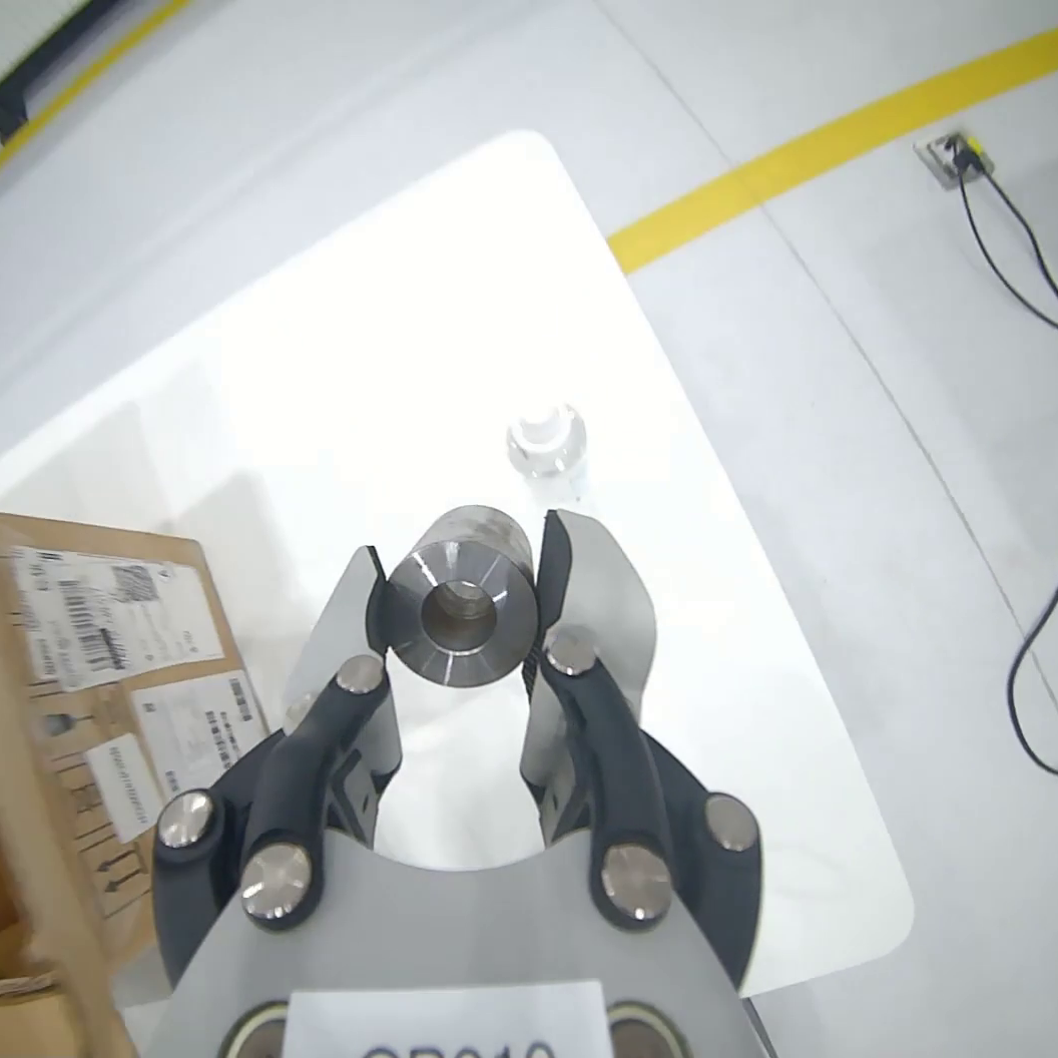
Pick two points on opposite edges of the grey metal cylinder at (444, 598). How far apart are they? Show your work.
Actual span ≈ 3.3 cm
Edge pixels: (386, 605), (533, 589)
Span in pixels = √((533 - 386)² + (605 - 589)²) = 148 px
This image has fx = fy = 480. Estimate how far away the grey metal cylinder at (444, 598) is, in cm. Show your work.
Depth = focal length × actual span / span in pixels = 480 × 3.3 / 148 = 10.7 cm
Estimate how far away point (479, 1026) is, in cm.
4.6
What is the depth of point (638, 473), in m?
0.30
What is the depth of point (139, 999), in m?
0.36
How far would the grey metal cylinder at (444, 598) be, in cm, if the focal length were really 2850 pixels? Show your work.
Depth = focal length × actual span / span in pixels = 2850 × 3.3 / 148 = 63.5 cm
